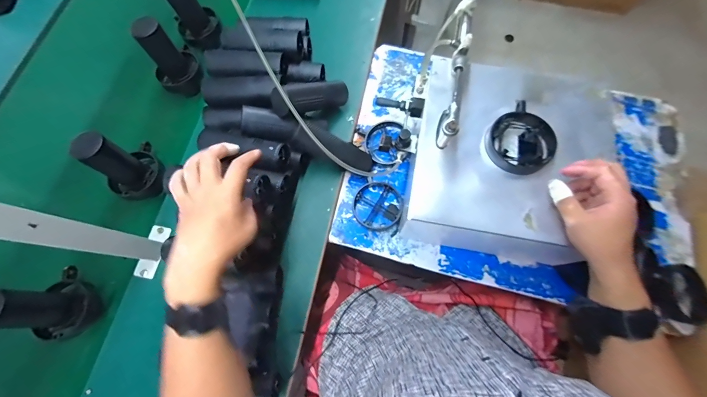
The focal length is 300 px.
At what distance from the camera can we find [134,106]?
2.544 ft

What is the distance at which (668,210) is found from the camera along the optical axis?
0.590 metres

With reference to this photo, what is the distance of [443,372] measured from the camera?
33.1 centimetres

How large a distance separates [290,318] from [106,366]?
349mm

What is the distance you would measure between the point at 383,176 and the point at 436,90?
20.0 centimetres

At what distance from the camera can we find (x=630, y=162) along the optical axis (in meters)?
0.629

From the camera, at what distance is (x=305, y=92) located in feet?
1.854

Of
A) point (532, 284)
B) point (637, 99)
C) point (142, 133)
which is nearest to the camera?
point (532, 284)

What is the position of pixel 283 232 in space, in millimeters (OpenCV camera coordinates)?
(-141, 68, 597)

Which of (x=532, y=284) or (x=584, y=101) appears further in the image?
(x=532, y=284)

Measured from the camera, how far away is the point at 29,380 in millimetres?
654

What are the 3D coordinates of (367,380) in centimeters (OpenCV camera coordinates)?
(2.2, 27.6, 45.4)

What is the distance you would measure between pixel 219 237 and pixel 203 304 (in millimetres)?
73

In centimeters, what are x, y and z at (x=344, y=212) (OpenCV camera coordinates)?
(-1.9, 2.8, 61.7)

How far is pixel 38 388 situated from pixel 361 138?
2.944 feet

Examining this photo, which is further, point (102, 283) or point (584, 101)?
point (102, 283)

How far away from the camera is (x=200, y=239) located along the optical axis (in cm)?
34.1

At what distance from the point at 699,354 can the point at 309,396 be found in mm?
775

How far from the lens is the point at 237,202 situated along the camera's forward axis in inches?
14.52

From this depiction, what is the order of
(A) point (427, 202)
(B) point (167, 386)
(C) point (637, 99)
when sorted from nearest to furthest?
1. (B) point (167, 386)
2. (A) point (427, 202)
3. (C) point (637, 99)

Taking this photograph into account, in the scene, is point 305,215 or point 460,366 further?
point 305,215

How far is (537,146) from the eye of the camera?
482 millimetres

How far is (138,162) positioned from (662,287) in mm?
973
